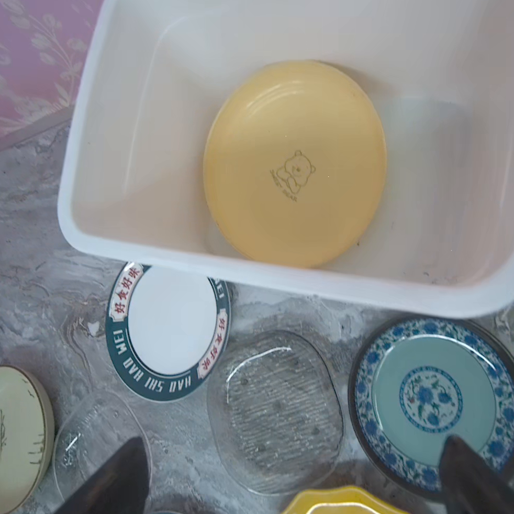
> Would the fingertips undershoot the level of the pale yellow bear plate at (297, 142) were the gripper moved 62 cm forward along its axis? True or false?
false
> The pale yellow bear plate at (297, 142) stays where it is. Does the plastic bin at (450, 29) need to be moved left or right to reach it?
left
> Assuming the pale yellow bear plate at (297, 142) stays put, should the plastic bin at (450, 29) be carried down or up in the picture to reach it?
down
